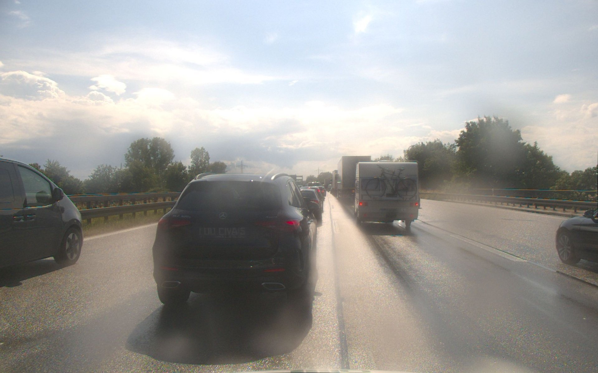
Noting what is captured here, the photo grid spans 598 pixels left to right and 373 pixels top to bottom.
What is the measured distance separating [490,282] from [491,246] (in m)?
4.98

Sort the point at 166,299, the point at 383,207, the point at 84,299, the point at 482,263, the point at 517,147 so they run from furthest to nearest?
the point at 517,147, the point at 383,207, the point at 482,263, the point at 84,299, the point at 166,299

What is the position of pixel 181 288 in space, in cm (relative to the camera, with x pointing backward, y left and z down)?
(-548, 133, 109)

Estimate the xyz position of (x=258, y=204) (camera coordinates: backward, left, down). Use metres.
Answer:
(-5.56, 0.50, 0.22)

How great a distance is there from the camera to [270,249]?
538cm

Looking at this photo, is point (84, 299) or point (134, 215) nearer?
point (84, 299)

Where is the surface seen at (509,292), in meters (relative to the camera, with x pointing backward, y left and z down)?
(-7.25, -2.96, 1.50)

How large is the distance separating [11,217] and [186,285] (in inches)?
158

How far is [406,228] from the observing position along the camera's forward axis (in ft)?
59.4

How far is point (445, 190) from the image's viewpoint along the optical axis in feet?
226

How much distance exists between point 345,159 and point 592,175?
24.0 metres

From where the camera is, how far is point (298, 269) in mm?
5412

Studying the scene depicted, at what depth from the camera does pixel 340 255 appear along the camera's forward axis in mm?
11356

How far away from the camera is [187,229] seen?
5.50 m

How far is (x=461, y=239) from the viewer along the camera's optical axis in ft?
47.5

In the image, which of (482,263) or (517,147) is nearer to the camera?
(482,263)

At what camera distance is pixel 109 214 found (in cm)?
1787

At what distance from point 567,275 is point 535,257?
2193 mm

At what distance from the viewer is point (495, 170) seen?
53713 millimetres

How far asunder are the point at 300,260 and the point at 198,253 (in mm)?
1097

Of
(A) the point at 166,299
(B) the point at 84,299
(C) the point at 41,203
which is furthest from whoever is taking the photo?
(C) the point at 41,203

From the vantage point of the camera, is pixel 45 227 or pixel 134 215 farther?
pixel 134 215

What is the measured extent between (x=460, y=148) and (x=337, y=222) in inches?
1587
